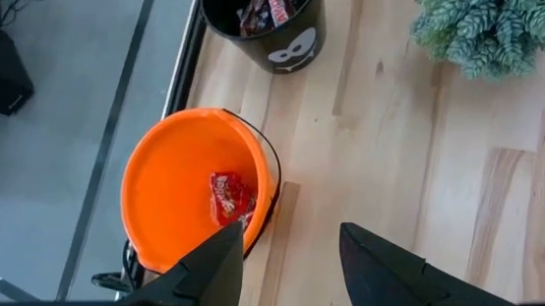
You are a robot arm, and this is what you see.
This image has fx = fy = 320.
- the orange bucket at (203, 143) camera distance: 37.0 centimetres.
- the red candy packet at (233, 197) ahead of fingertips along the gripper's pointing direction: 27.8 centimetres.
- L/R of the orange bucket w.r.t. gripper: Left.
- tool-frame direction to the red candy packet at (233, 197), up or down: Down.
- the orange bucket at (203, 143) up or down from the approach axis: Down.
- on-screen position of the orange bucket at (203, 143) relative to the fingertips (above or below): Above.
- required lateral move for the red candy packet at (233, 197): Left.
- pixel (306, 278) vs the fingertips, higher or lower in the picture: Lower.
